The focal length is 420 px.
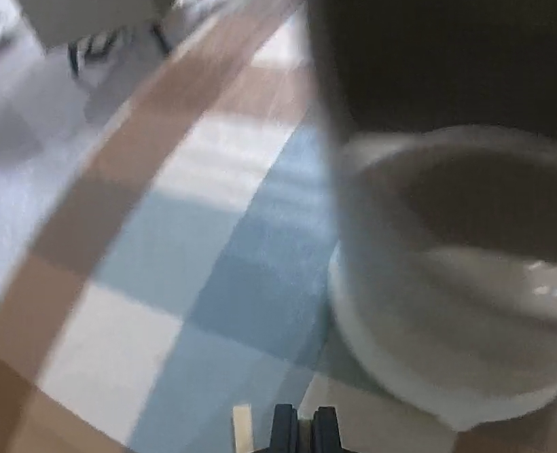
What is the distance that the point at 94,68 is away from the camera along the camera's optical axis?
3.301 feet

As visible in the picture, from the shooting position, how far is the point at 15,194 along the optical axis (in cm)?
77.8

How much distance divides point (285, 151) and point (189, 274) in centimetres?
8.8

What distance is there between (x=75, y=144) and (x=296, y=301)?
0.811 m

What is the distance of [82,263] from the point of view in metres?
0.214

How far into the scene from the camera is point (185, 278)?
0.199 metres

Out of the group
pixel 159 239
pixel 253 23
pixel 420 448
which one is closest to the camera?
pixel 420 448

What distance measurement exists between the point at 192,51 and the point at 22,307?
0.742 ft

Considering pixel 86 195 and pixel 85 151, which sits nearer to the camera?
pixel 86 195

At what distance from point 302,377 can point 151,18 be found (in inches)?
36.34

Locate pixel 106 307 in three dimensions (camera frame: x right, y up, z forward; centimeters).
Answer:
(-8.7, -3.8, 19.7)

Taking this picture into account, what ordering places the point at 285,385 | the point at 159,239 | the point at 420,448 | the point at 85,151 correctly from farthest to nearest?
the point at 85,151 → the point at 159,239 → the point at 285,385 → the point at 420,448

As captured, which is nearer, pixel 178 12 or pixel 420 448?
pixel 420 448

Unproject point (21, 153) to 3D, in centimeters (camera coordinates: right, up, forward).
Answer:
(-60.9, 20.2, 85.9)

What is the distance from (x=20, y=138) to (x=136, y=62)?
342mm

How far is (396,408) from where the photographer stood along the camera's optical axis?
0.496 ft

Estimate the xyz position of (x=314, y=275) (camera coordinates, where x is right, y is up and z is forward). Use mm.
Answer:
(16, -22, 190)

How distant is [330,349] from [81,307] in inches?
5.10

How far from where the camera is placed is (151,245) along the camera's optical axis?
0.699 feet

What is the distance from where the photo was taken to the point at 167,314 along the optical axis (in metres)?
0.190

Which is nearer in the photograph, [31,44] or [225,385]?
[225,385]

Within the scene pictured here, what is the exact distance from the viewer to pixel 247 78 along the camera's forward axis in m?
0.281

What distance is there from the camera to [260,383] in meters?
0.166
